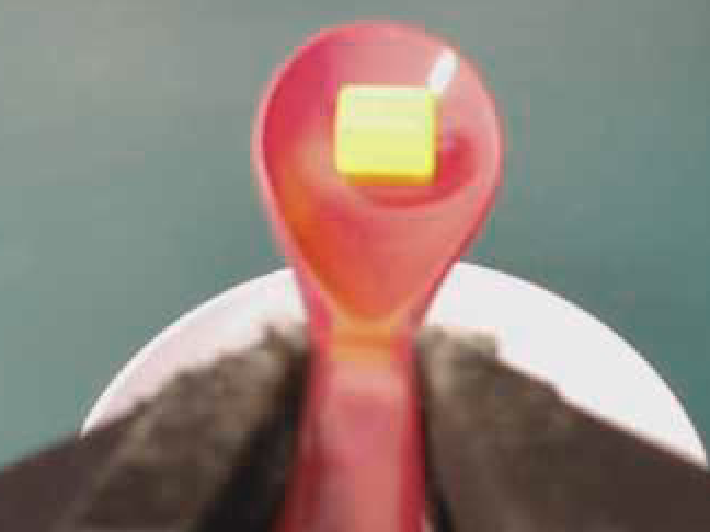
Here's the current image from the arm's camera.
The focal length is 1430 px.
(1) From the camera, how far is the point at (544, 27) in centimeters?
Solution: approx. 53 cm
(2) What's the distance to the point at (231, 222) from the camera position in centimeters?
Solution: approx. 47 cm
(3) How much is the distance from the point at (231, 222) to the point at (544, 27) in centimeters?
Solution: approx. 15 cm
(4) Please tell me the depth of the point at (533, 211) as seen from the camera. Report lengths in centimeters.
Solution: approx. 47 cm
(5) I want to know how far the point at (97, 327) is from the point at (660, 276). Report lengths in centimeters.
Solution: approx. 18 cm
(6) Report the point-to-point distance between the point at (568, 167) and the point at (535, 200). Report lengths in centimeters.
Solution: approx. 2 cm
